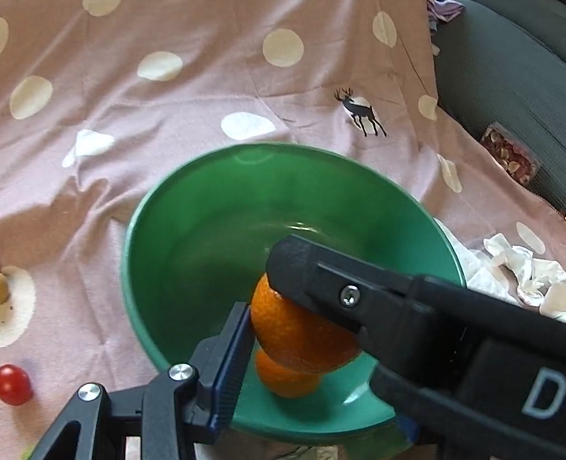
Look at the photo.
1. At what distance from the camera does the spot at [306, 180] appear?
256 millimetres
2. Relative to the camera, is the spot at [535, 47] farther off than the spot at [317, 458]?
Yes
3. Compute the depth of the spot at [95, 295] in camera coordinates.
188 millimetres
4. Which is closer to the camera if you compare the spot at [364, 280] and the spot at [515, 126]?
The spot at [364, 280]
